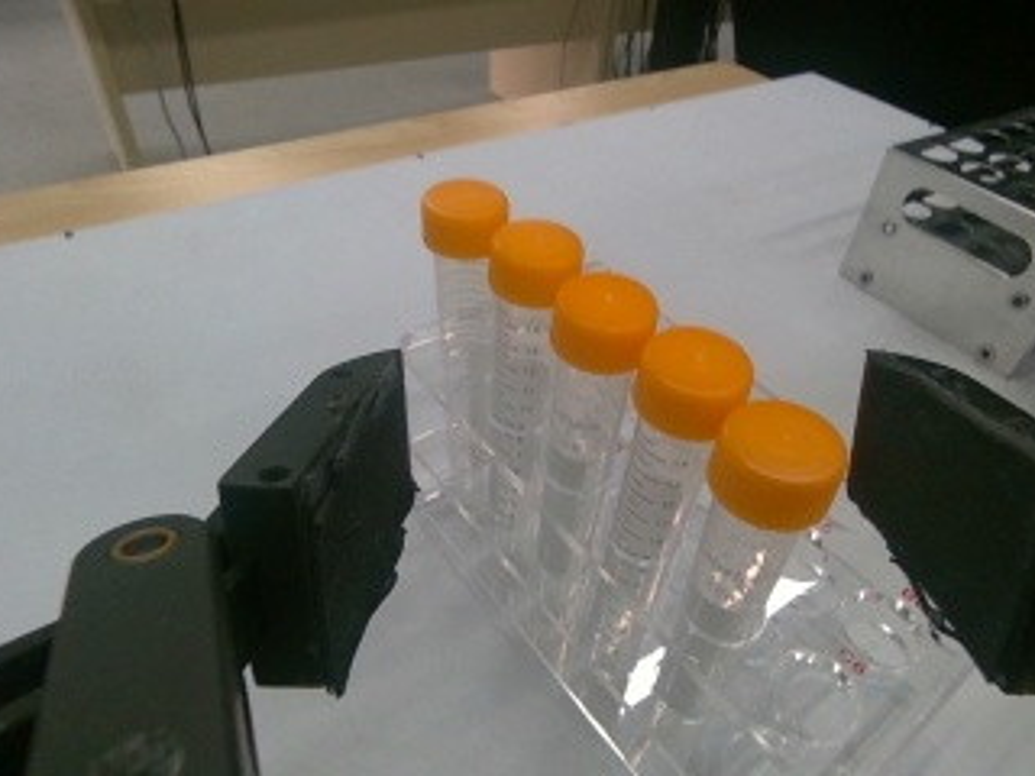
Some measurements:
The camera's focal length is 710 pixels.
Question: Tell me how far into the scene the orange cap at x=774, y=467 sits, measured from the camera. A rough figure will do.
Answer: 110 millimetres

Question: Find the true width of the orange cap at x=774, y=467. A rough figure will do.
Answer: 19 millimetres

